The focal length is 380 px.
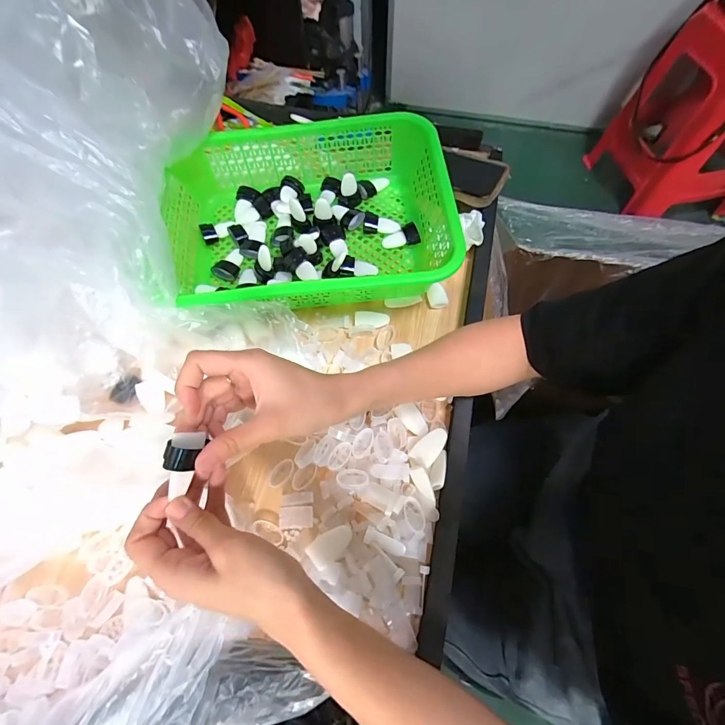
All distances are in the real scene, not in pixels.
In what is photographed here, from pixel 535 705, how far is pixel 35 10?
2.655 ft

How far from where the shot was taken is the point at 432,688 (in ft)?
0.87

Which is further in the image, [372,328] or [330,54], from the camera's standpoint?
[330,54]

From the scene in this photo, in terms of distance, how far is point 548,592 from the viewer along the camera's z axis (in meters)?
0.40

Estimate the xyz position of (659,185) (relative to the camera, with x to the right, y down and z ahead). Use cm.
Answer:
(96.7, -57.6, 123.9)

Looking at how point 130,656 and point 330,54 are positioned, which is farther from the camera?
point 330,54

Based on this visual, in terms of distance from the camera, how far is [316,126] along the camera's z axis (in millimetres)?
512

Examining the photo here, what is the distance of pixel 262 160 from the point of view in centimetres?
53.9

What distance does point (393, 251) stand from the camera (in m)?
0.52

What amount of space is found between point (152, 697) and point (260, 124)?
2.592 ft

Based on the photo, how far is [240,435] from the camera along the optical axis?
0.27 m

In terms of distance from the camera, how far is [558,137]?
177.6cm

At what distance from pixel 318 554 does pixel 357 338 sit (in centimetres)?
23.8

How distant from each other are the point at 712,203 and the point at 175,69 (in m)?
1.74

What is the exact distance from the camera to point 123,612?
33.6cm

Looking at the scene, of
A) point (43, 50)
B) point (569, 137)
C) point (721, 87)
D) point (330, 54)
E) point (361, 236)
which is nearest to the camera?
point (43, 50)

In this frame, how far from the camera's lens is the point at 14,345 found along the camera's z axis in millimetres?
343

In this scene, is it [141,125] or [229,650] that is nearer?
[229,650]

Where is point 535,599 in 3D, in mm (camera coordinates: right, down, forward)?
(185, 253, 407)

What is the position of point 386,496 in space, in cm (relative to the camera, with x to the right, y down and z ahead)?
(2.4, 13.2, 37.5)

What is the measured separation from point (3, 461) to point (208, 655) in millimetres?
274

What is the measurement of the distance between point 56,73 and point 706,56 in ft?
4.89

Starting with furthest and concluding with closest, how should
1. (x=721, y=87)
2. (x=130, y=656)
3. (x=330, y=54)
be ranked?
(x=330, y=54) > (x=721, y=87) > (x=130, y=656)
